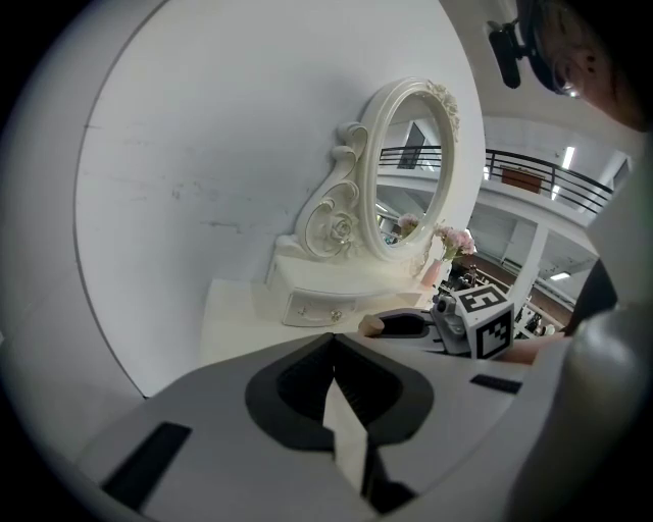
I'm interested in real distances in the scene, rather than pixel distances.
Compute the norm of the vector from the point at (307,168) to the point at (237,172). distance from the point at (307,168) to the point at (237,172) is roughly 14.5cm
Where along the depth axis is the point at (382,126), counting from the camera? In camera coordinates, the point at (382,126) has a depth of 28.0cm.
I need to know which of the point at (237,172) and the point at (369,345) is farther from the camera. Seen from the camera, of the point at (237,172) and the point at (369,345) the further one is the point at (237,172).
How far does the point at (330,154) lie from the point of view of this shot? The camera's distance to the point at (330,154) comes out to 31.2cm.
